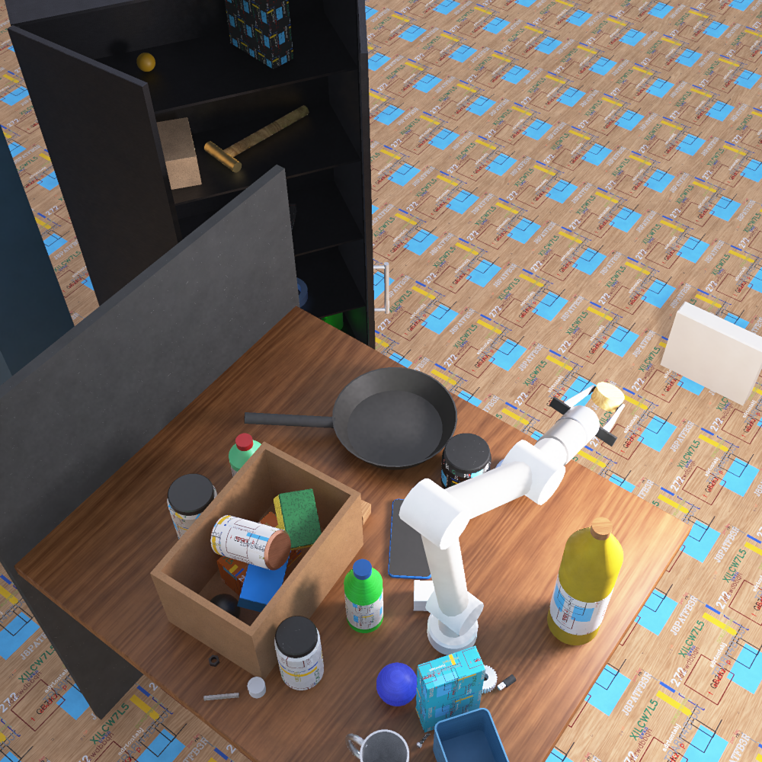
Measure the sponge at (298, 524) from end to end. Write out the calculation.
True size ~ 9.3 cm
Edges: (292, 492), (303, 547)
Size in pixels = sqrt((303 - 292)**2 + (547 - 492)**2) = 56 px
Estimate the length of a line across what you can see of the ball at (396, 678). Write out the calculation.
True size ~ 6.5 cm
Edges: (396, 663), (396, 705)
Size in pixels = 705 - 663 = 42 px
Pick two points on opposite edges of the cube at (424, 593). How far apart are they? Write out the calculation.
True size ~ 5.0 cm
Edges: (424, 581), (424, 610)
Size in pixels = 610 - 581 = 29 px
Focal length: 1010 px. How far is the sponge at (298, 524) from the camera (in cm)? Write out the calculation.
Distance from the camera = focal length * true size / size in pixels = 1010 * 9.3 / 56 = 167.7 cm
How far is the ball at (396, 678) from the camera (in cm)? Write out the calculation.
Distance from the camera = focal length * true size / size in pixels = 1010 * 6.5 / 42 = 156.3 cm
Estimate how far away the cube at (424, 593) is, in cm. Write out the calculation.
Distance from the camera = focal length * true size / size in pixels = 1010 * 5.0 / 29 = 174.1 cm
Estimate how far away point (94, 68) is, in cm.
180.0
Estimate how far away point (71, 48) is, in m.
2.213
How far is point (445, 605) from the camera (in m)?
1.551
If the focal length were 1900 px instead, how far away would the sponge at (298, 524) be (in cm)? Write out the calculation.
Distance from the camera = focal length * true size / size in pixels = 1900 * 9.3 / 56 = 315.5 cm
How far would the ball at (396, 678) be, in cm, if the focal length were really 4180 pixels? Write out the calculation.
Distance from the camera = focal length * true size / size in pixels = 4180 * 6.5 / 42 = 646.9 cm
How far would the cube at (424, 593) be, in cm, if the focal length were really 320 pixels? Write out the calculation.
Distance from the camera = focal length * true size / size in pixels = 320 * 5.0 / 29 = 55.2 cm
